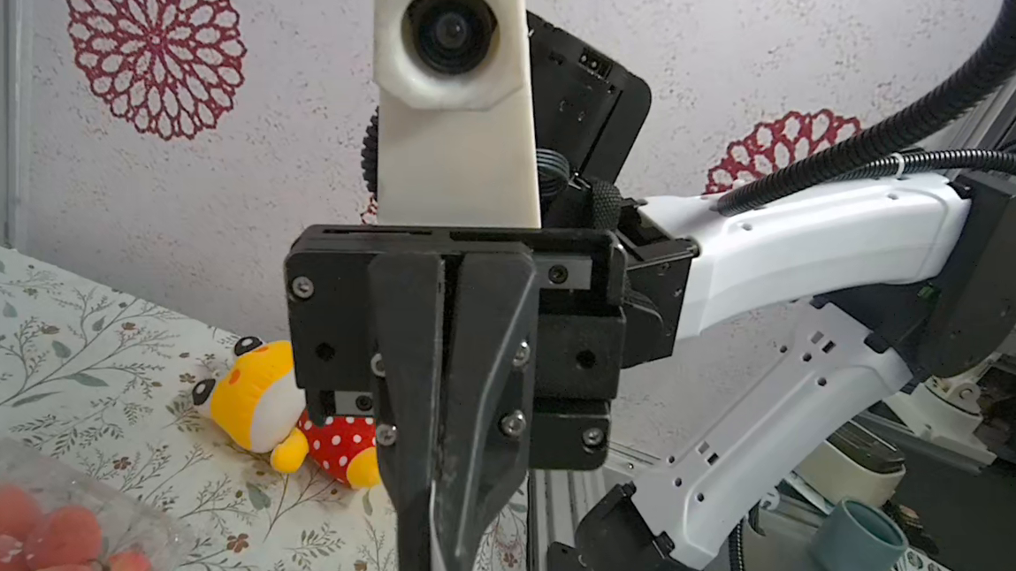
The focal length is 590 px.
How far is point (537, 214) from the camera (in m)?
0.173
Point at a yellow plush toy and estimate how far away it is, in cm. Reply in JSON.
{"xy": [255, 402], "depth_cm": 53.7}
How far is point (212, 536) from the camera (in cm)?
48.7
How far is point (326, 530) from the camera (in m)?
0.526
